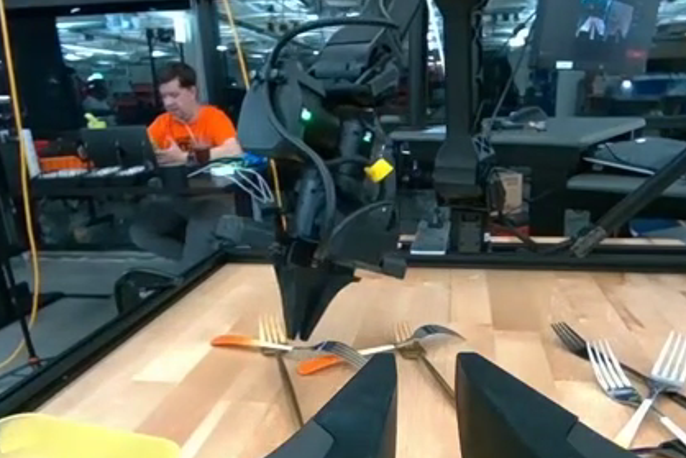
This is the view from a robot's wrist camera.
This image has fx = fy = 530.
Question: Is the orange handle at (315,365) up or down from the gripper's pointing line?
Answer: down

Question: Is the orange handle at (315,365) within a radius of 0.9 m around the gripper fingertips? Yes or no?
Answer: yes

